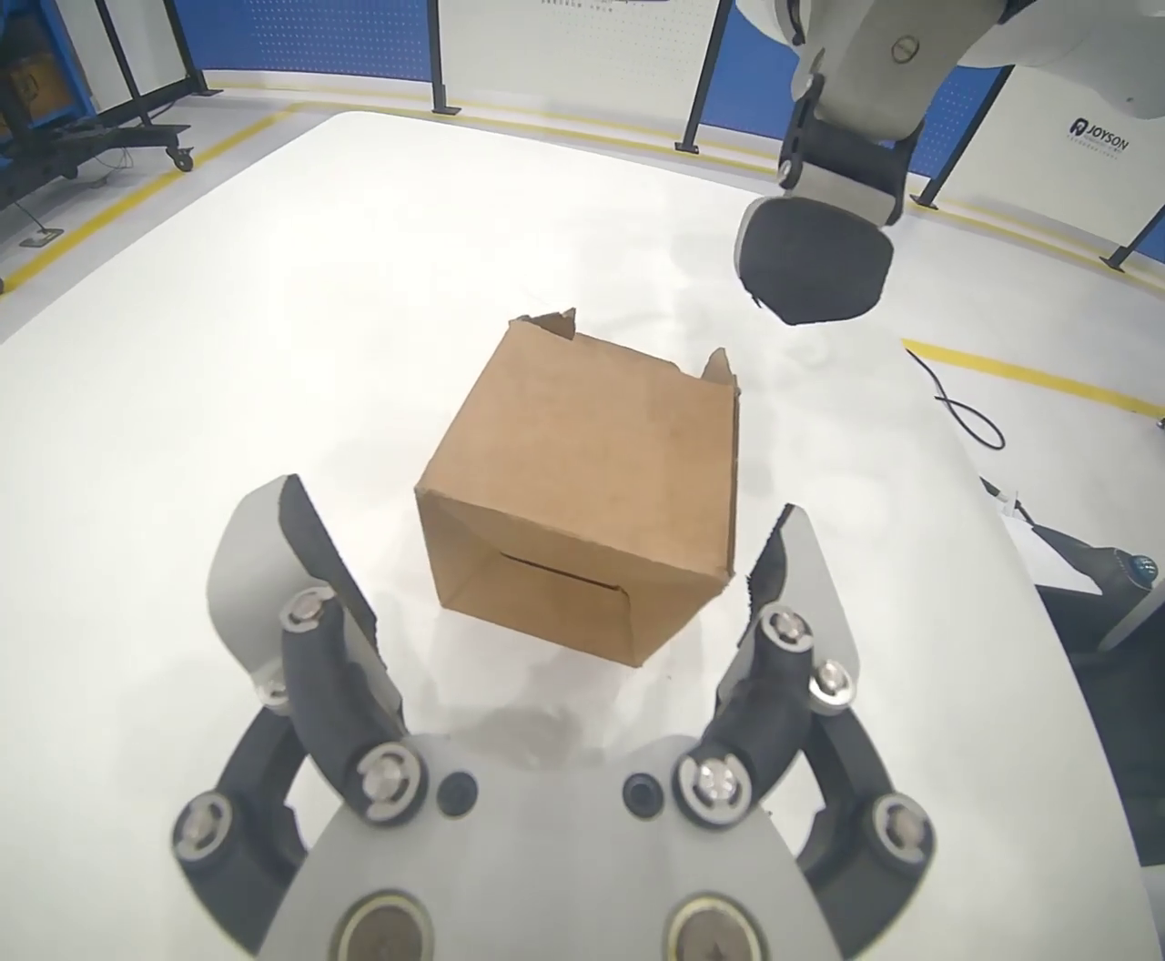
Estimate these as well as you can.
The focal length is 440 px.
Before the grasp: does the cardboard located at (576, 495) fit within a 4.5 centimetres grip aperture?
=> nope
